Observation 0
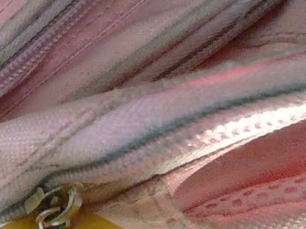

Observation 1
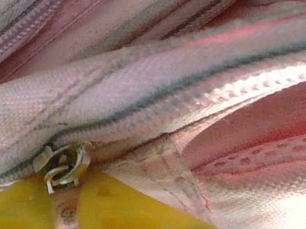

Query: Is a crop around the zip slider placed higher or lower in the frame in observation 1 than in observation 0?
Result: higher
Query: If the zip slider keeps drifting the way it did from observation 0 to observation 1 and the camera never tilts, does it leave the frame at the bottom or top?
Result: top
